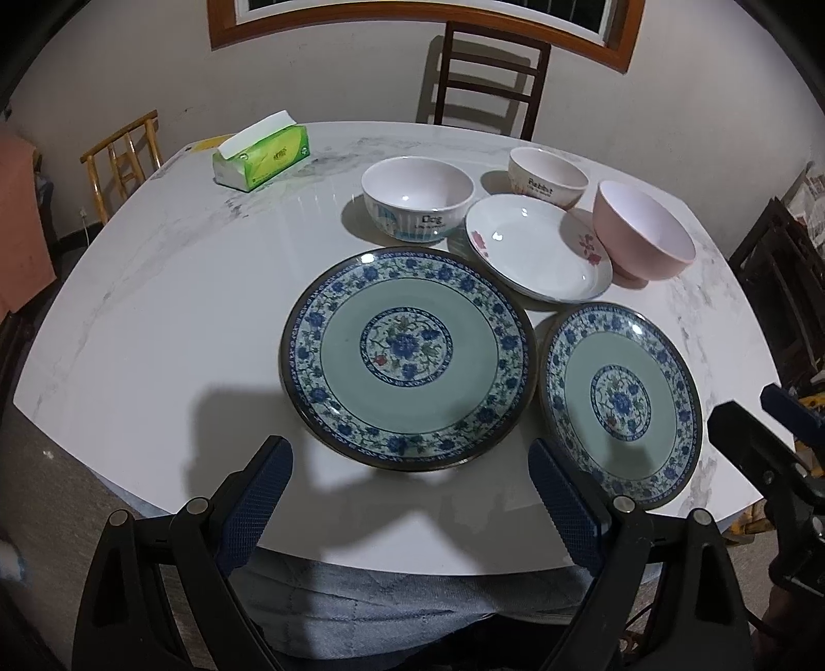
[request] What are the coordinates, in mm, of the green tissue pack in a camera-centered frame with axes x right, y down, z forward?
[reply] -214, -280, 346
